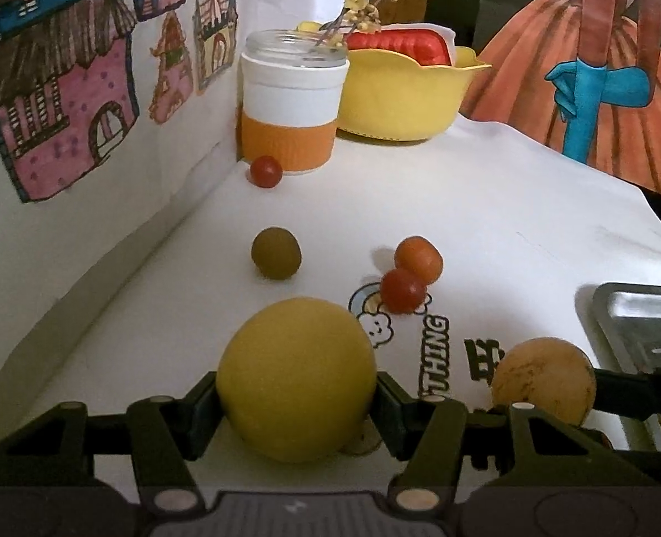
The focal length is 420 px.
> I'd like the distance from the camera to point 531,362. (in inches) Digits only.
6
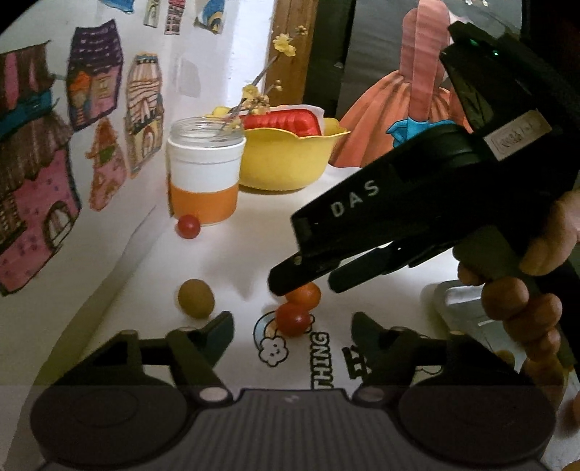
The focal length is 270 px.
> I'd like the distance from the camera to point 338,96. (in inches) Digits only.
25
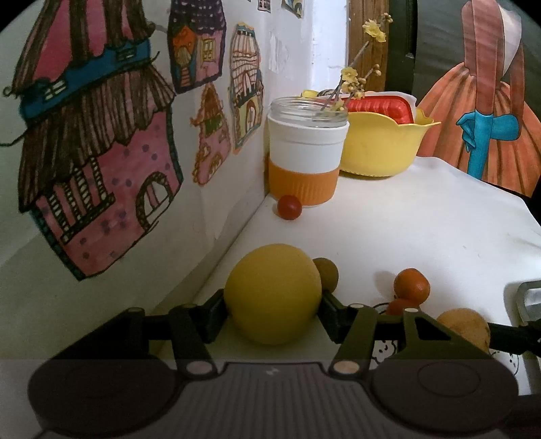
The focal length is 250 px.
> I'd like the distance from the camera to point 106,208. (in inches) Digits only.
3
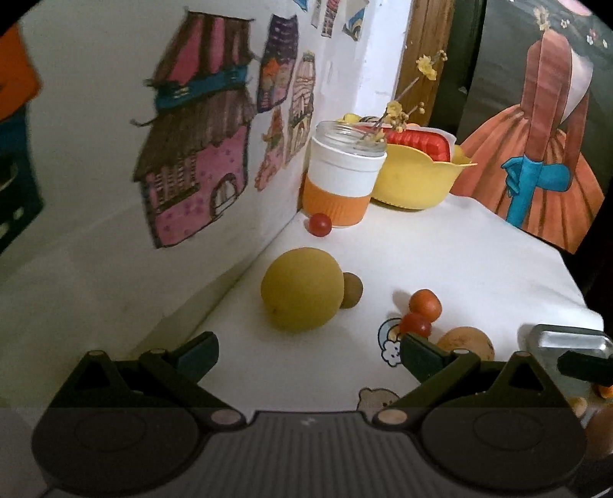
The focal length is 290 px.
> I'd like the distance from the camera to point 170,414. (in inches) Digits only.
2
